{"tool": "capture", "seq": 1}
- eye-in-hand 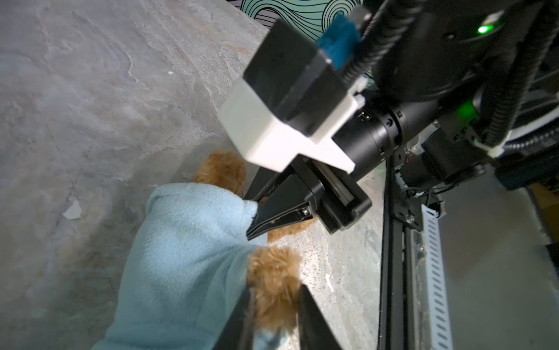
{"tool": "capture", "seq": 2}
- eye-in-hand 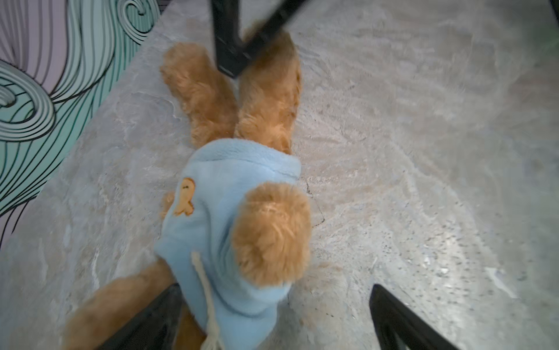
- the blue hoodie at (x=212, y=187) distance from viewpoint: 14 cm.
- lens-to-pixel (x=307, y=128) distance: 26 cm.
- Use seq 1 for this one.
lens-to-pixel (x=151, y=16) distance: 39 cm.
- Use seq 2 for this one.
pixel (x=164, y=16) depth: 50 cm.
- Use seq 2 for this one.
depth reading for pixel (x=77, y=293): 25 cm.
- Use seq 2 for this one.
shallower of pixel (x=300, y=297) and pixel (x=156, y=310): Pixel (x=156, y=310).
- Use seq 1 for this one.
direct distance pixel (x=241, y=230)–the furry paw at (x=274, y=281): 6 cm.
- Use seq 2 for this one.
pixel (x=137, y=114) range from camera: 36 cm.
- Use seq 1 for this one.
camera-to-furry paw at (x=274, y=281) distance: 8 cm.
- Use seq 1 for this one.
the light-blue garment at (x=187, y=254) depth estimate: 12 cm.
